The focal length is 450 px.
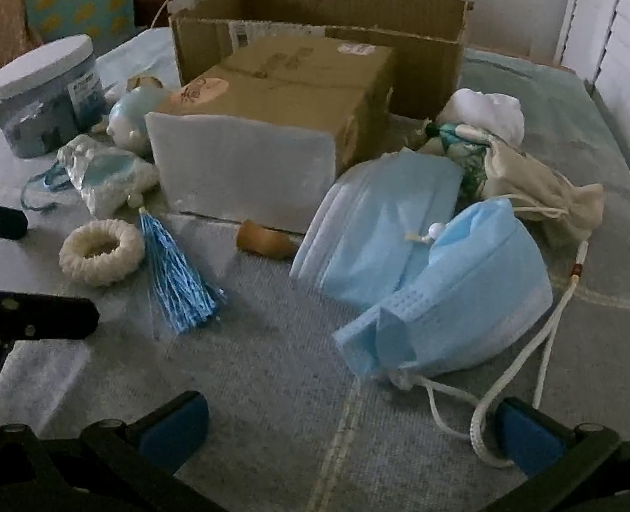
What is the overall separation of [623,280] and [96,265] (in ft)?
0.850

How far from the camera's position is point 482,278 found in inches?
5.22

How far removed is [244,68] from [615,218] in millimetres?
227

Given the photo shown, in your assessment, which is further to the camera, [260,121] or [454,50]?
[454,50]

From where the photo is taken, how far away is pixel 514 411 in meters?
0.112

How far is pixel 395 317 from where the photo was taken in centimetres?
12.8

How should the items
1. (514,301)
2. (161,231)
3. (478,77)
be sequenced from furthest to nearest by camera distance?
(478,77) → (161,231) → (514,301)

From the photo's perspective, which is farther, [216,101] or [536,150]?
[536,150]

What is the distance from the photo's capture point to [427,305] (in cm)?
12.6

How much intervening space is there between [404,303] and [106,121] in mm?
295

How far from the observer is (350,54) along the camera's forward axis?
0.791 feet

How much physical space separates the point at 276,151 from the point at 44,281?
0.455 ft

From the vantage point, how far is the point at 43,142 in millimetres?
305

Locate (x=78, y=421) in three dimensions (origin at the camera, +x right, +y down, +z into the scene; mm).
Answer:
(-94, 61, 148)

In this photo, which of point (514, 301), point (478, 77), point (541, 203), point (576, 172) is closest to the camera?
point (514, 301)

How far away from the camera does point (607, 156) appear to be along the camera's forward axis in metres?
0.264

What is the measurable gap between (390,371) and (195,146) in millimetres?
134

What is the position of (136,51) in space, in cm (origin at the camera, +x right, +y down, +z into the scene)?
(-22.2, -25.2, 47.7)

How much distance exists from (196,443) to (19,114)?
0.306m

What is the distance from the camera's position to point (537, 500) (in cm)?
5.6

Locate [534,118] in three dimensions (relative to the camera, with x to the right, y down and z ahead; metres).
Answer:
(0.167, -0.110, 0.305)

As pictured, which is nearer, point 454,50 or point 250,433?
point 250,433

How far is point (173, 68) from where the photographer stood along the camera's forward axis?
1.344 ft
